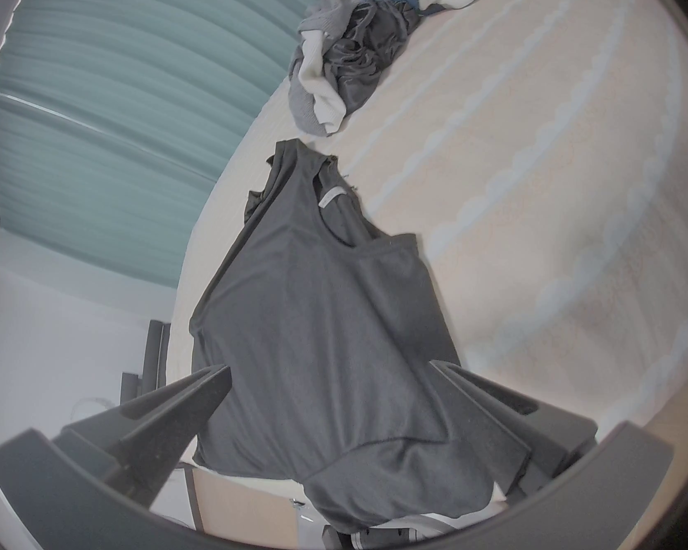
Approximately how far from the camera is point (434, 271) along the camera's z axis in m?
0.147

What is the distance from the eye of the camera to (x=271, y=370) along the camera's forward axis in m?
0.236

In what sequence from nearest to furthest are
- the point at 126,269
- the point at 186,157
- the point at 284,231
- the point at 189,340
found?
the point at 284,231
the point at 189,340
the point at 186,157
the point at 126,269

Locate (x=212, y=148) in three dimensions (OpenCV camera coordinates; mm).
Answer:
(-951, -922, 1230)

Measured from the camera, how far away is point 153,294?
1.953 m

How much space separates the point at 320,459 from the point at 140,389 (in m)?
2.538

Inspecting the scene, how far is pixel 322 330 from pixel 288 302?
6.8cm

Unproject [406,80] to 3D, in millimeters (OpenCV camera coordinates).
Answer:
(88, -246, 209)

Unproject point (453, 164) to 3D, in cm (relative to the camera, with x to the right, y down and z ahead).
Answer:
(9.0, -8.8, 15.2)

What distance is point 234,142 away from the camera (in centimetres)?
126.5

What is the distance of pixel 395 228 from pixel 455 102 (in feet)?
0.470

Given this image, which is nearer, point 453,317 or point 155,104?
point 453,317

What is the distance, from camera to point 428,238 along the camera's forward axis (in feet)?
0.508

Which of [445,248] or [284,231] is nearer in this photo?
[445,248]

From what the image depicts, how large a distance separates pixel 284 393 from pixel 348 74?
41.3 cm

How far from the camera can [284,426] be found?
196 mm

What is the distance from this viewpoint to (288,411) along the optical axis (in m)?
0.199

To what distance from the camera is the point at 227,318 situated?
372mm

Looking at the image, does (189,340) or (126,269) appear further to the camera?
(126,269)

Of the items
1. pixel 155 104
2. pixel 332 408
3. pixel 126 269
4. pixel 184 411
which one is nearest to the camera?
pixel 184 411

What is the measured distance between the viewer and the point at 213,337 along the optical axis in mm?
402

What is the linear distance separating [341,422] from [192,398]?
0.432 ft

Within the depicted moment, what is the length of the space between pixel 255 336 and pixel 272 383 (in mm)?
81
